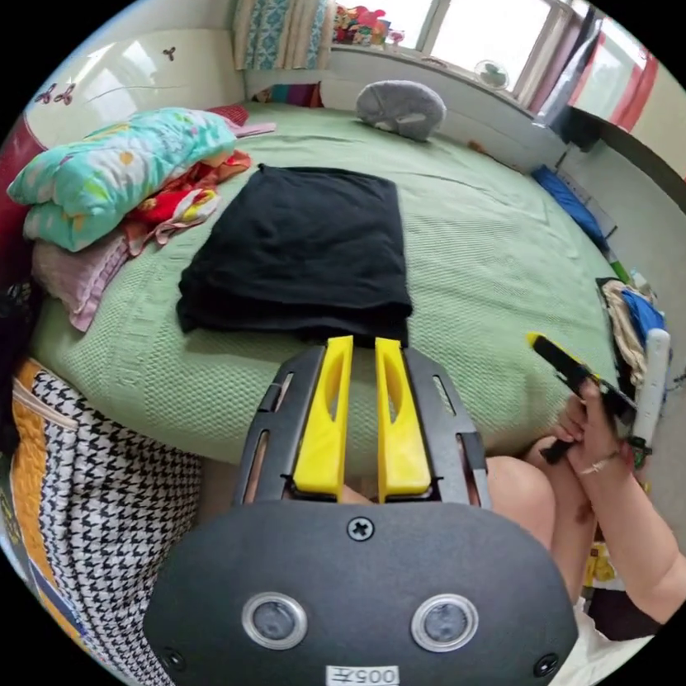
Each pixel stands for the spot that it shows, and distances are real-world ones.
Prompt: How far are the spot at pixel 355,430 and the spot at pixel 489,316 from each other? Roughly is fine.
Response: Approximately 33 cm.

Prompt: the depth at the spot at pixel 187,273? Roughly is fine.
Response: Approximately 30 cm.

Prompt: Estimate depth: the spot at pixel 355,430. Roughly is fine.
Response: Approximately 30 cm.

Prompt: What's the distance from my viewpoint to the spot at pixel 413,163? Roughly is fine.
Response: Approximately 70 cm.

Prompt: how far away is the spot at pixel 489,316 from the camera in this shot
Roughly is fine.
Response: Approximately 39 cm.

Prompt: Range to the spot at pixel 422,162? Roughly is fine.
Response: Approximately 74 cm.

